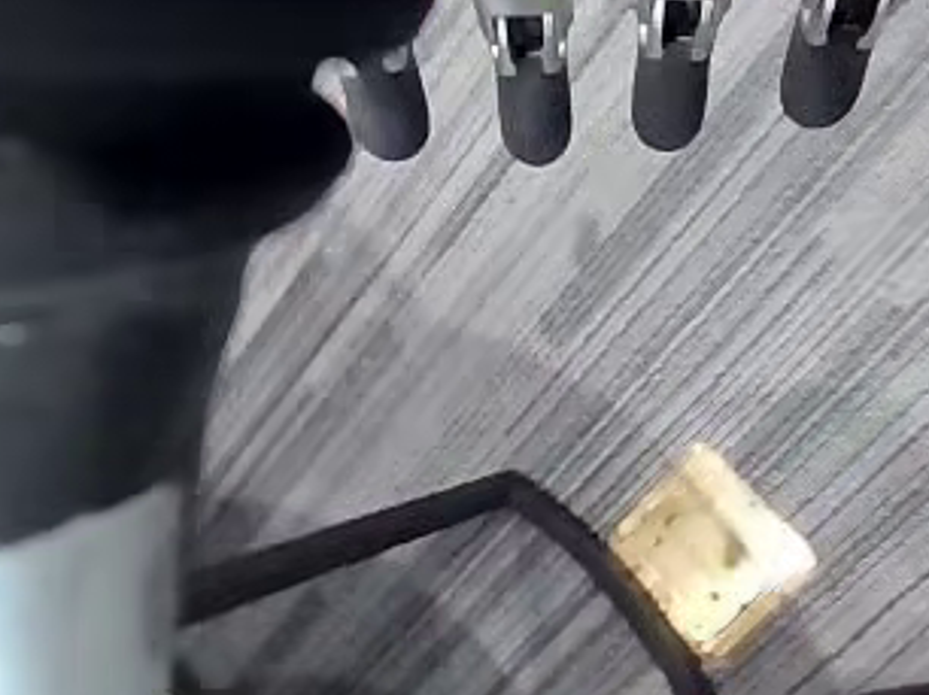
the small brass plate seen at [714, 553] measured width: 107 millimetres
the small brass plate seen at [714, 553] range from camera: 579 millimetres
